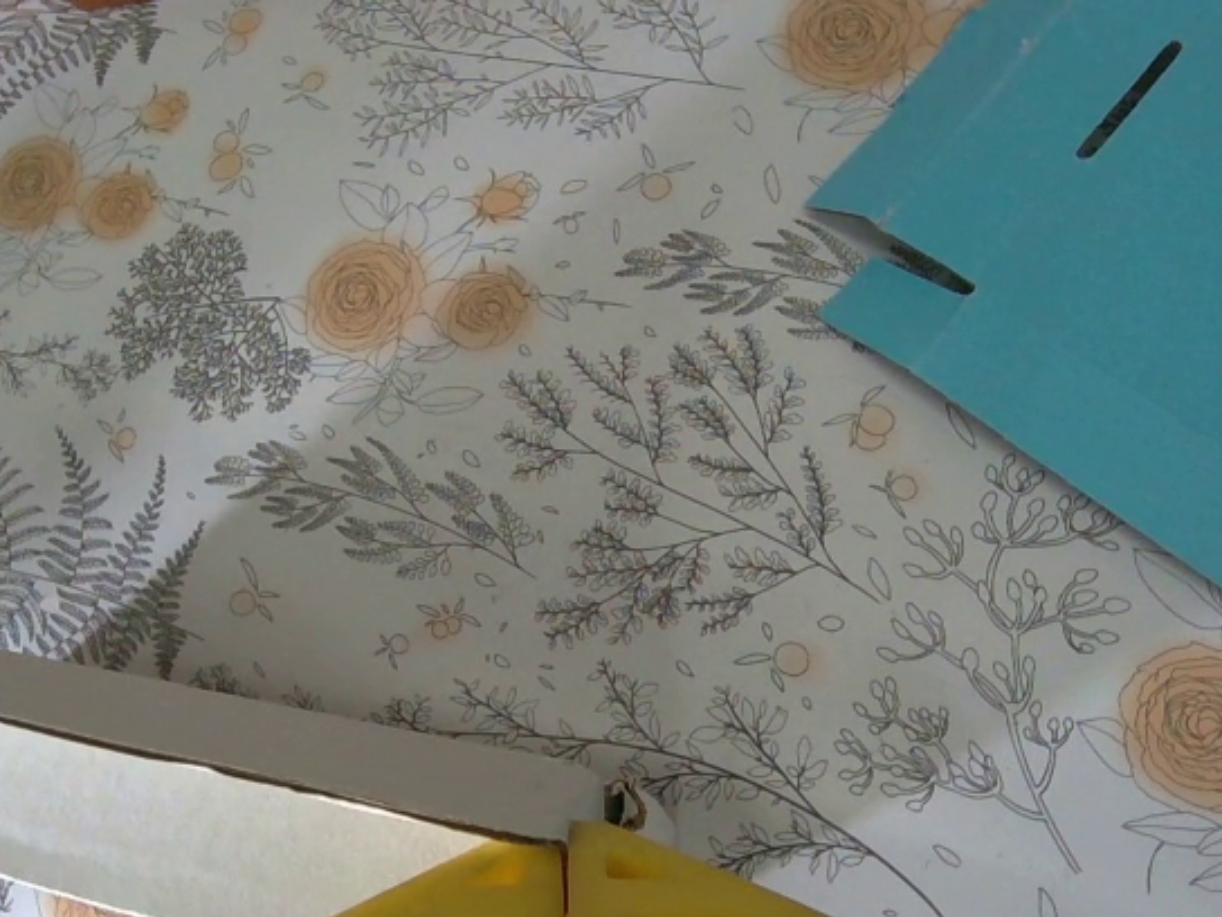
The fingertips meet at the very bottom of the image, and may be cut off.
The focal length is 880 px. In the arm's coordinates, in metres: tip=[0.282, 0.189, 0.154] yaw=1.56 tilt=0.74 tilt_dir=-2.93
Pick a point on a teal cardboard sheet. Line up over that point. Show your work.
Teal cardboard sheet: at (1101, 342)
Where the gripper would land: (669, 825)
Error right in the image ≈ 0.115 m
Error up in the image ≈ 0.113 m
Image right, in the arm's axes = (cos(yaw), sin(yaw)) = (cos(1.56), sin(1.56)) = (0.011, 1.000)
Image up, in the arm's axes = (-sin(yaw), cos(yaw)) = (-1.000, 0.011)
Move = error right * image right + error up * image up = 0.115 * (0.011, 1.000) + 0.113 * (-1.000, 0.011) = (-0.112, 0.116) m
New position = tip + move = (0.282, 0.189) + (-0.112, 0.116) = (0.170, 0.305) m
Length of the move = sqrt((-0.112)^2 + 0.116^2) = 0.161 m
Lined up before the move (within 0.02 m)? 0.161 >= 0.02, so no
